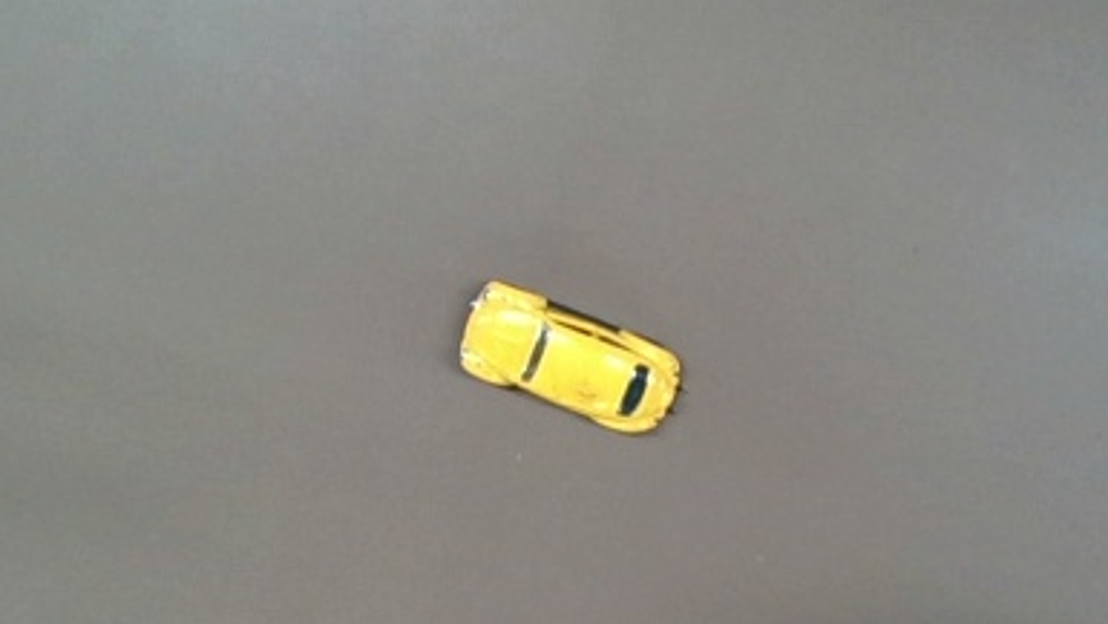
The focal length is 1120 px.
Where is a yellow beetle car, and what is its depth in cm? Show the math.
Position in the image: (536, 346)
Endpoints: (466, 320), (676, 401)
Size in the image = sqrt((676 - 466)^2 + (401 - 320)^2) = 225 px
True size ≈ 10.9 cm
Distance from the camera = focal length * true size / size in the image = 1120 * 10.9 / 225 = 54.3 cm
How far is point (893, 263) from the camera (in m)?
0.547
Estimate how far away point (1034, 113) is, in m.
0.532
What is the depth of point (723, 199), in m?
0.548
